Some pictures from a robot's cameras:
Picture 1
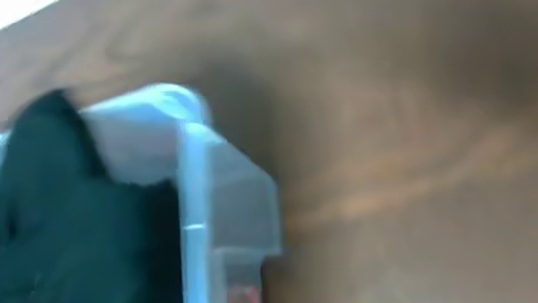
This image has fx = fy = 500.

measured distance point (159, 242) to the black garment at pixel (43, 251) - 7.6 centimeters
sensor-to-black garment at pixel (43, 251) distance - 29.6 centimeters
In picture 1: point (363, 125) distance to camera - 38.1 centimeters
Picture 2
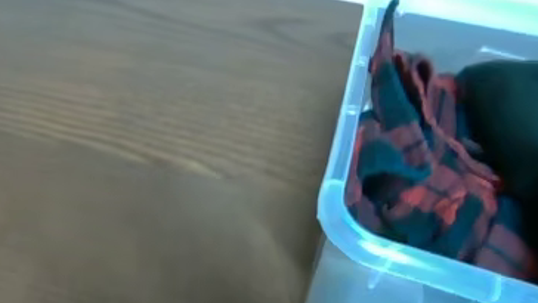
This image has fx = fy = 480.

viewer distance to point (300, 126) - 44.9 centimeters
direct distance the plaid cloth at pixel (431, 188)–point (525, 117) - 6.4 centimeters
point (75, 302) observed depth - 29.1 centimeters
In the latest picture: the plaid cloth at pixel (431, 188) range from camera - 26.5 centimeters
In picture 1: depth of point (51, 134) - 30.3 centimeters
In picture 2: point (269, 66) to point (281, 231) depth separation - 14.7 centimeters
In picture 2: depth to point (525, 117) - 27.3 centimeters
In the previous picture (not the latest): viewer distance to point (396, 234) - 34.4 centimeters
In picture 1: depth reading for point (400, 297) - 33.1 centimeters
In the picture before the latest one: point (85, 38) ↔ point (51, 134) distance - 29.2 centimeters
